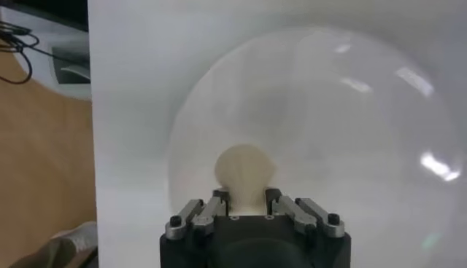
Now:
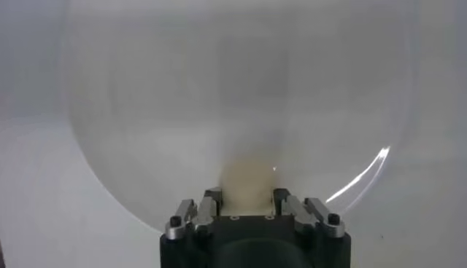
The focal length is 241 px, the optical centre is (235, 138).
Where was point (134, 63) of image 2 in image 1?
[220, 152]
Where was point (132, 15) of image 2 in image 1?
[224, 116]
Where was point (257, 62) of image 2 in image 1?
[319, 161]
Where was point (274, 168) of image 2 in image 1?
hidden
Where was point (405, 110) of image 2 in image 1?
[446, 215]
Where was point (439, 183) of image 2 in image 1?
out of view
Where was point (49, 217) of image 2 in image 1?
[136, 258]
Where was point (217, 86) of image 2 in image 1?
[282, 176]
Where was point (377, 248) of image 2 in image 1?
out of view
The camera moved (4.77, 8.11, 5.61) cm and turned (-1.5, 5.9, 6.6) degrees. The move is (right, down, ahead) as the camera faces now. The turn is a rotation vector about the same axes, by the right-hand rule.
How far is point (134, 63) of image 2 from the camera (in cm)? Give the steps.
Match in image 1: (220, 152)
Lens distortion: small
Corrected for the turn = (220, 152) rotated by (1.5, -5.9, -6.6) degrees = (196, 149)
Parallax in y = 149 - 63 = 86 px
Pixels from centre = 149 - 138 = 11 px
Depth = (focal length * move down - pixels from centre * move ahead) / parallax = (241 * 8.11 - 11 * 5.61) / 86 = (1954.51 - 61.71) / 86 = 1892.8 / 86 = 22.0 cm
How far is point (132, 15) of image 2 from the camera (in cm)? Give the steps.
Match in image 1: (224, 116)
Lens distortion: small
Corrected for the turn = (224, 116) rotated by (1.5, -5.9, -6.6) degrees = (196, 112)
Parallax in y = 112 - 15 = 97 px
Pixels from centre = 112 - 138 = -26 px
Depth = (focal length * move down - pixels from centre * move ahead) / parallax = (241 * 8.11 - (-26) * 5.61) / 97 = (1954.51 - (-145.86)) / 97 = 2100.37 / 97 = 21.7 cm
